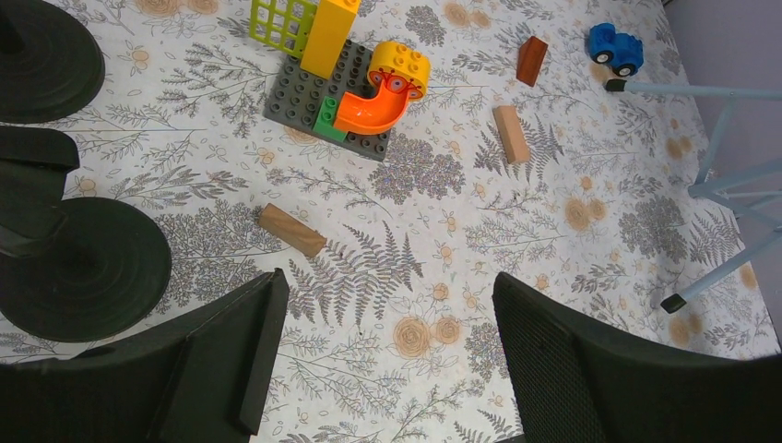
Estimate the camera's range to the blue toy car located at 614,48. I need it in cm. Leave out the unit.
61.1
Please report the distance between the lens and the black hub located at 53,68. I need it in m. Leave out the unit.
0.318
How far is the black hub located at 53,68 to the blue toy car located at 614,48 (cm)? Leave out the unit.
70.2
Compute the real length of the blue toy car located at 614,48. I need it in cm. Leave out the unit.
9.7
